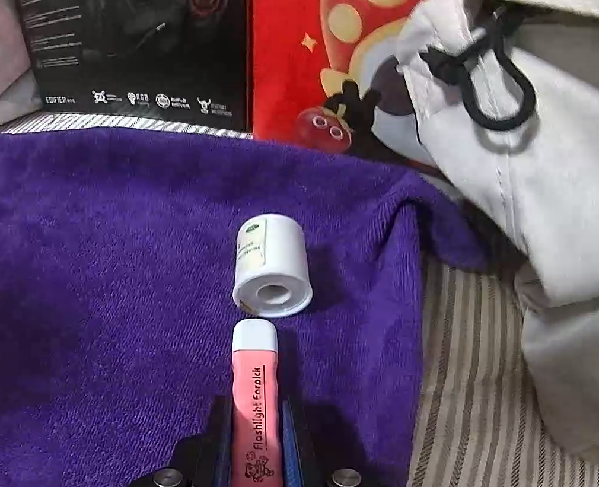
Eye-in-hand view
Question: How far does the spot at (440, 415) lie from the point of view of this shot, in cm? Round it. Use a full sentence.
Answer: The distance from the camera to the spot at (440, 415) comes out to 13 cm.

Question: Please report the distance between the lens and the spot at (128, 63). (in cm) Round it. Use a full sentence.
Answer: Looking through the camera, the spot at (128, 63) is about 22 cm away.

Question: Estimate the distance between the camera and the spot at (110, 33). (in cm) Round it. Tell me briefly.
Answer: The depth of the spot at (110, 33) is 21 cm.

